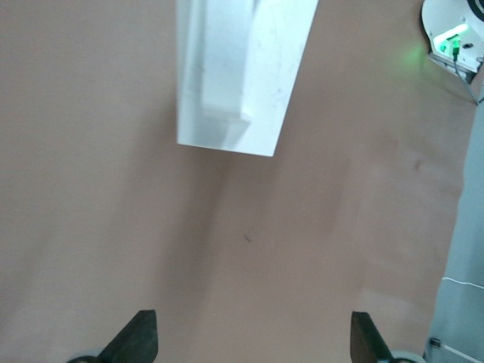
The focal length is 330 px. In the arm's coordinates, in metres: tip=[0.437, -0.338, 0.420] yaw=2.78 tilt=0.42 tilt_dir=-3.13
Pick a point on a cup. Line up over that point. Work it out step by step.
Cup: pixel (242, 73)
Spot straight below the gripper: (173, 260)
Gap right in the picture ≈ 0.020 m
Gap up in the picture ≈ 0.173 m
Picture right, in the arm's axes = (cos(yaw), sin(yaw)) = (cos(2.78), sin(2.78)) = (-0.935, 0.354)
Picture up, in the arm's axes = (-sin(yaw), cos(yaw)) = (-0.354, -0.935)
Move = gap right × picture right + gap up × picture up = 0.020 × (-0.935, 0.354) + 0.173 × (-0.354, -0.935) = (-0.080, -0.155) m
Goal = tip + move = (0.437, -0.338) + (-0.080, -0.155) = (0.357, -0.493) m
Length of the move = √((-0.080)² + (-0.155)²) = 0.174 m
Lined up before the move (within 0.02 m)? 0.174 ≥ 0.02, so no
